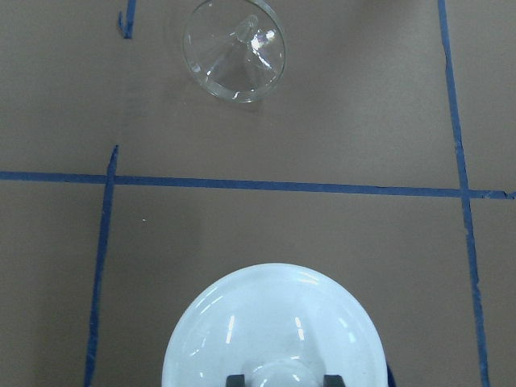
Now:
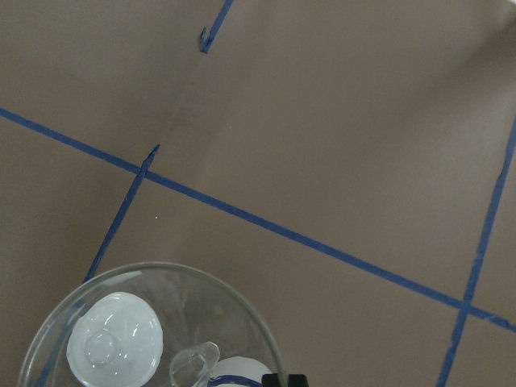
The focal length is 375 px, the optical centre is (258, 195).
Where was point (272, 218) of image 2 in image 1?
[261, 177]
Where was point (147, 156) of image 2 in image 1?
[109, 161]
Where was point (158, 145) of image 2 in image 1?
[117, 146]
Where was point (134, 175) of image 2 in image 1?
[102, 185]
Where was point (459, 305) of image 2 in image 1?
[459, 194]
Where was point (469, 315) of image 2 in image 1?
[471, 199]
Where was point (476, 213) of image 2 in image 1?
[441, 107]
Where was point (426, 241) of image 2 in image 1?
[409, 147]
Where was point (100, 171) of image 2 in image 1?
[63, 194]
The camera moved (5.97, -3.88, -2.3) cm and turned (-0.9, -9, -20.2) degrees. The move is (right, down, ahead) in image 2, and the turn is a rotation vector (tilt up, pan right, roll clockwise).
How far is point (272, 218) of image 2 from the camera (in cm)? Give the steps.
Match in image 1: (261, 177)
Lens distortion: small
With the camera's turn undone = (261, 177) rotated by (0.9, 9, 20.2) degrees = (326, 183)
Shift in x = 326 - 272 = 54 px
Pixels from centre = 326 - 258 = 68 px
Depth = (focal length × move right - pixels from centre × move ahead) / shift = (375 × 5.97 - 68 × (-2.3)) / 54 = (2238.75 - (-156.4)) / 54 = 2395.15 / 54 = 44.4 cm
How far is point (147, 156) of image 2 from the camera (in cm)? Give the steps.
Match in image 1: (109, 161)
Lens distortion: small
With the camera's turn undone = (109, 161) rotated by (0.9, 9, 20.2) degrees = (193, 119)
Shift in x = 193 - 147 = 46 px
Pixels from centre = 193 - 258 = -65 px
Depth = (focal length × move right - pixels from centre × move ahead) / shift = (375 × 5.97 - (-65) × (-2.3)) / 46 = (2238.75 - 149.5) / 46 = 2089.25 / 46 = 45.4 cm
